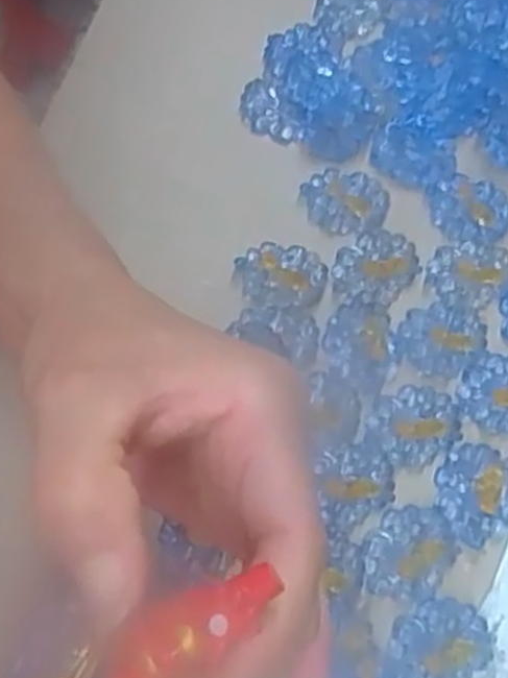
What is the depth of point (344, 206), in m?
0.358
